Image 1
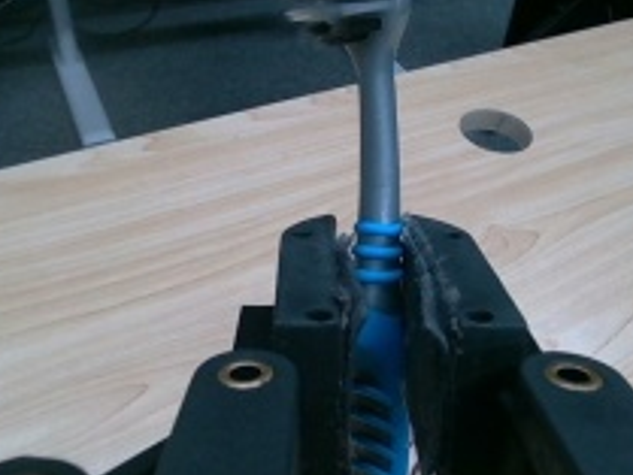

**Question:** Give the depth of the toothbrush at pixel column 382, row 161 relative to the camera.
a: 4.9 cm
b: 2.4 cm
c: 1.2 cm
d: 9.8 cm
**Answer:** d

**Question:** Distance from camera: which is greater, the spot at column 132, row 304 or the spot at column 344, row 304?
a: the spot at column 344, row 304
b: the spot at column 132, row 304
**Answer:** b

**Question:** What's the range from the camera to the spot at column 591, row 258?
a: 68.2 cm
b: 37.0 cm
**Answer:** b

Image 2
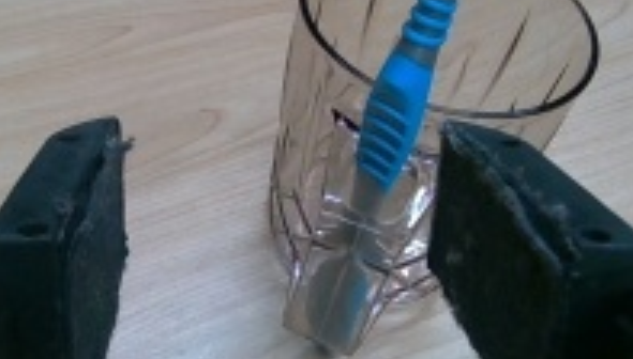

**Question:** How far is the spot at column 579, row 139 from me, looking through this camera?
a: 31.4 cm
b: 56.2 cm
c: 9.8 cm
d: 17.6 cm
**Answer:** a

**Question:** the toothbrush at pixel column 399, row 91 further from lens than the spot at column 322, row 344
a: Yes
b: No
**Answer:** b

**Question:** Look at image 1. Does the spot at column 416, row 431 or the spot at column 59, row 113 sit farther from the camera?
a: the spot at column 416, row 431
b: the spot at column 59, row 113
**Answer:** b

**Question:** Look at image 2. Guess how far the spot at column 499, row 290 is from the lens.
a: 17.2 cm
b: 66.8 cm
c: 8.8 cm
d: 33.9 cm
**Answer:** c

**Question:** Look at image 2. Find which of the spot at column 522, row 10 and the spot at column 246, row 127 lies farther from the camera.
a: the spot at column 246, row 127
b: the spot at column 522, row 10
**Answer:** a

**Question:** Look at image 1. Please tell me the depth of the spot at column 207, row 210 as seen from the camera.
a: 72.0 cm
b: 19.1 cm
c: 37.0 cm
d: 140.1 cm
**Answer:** c

